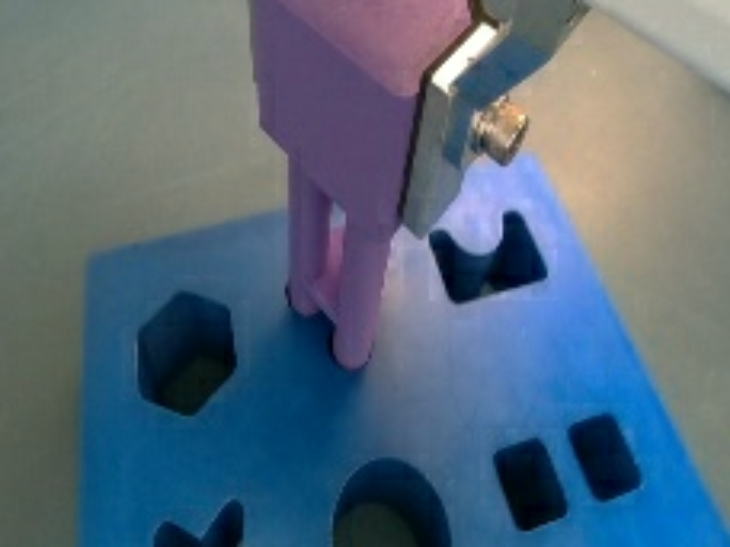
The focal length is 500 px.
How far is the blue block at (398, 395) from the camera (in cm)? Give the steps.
True span ≈ 23.0 cm
Edges: (84, 395), (654, 395)
Span in the image = 654 - 84 = 570 px
Depth = focal length * true span / span in the image = 500 * 23.0 / 570 = 20.2 cm
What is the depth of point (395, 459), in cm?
18.9
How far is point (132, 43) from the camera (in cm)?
36.6
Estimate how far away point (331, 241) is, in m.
0.201
